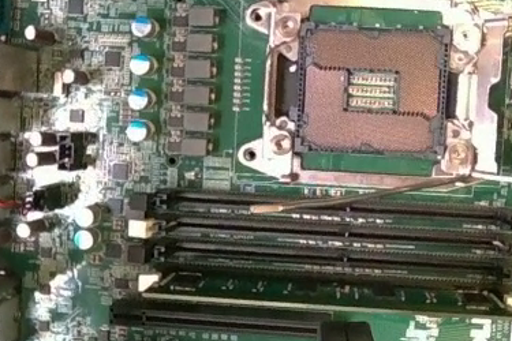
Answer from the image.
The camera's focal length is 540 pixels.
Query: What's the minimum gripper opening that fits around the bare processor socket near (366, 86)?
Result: Around 5.7 centimeters across.
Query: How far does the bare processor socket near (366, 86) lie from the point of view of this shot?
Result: About 21.5 centimeters from the camera.
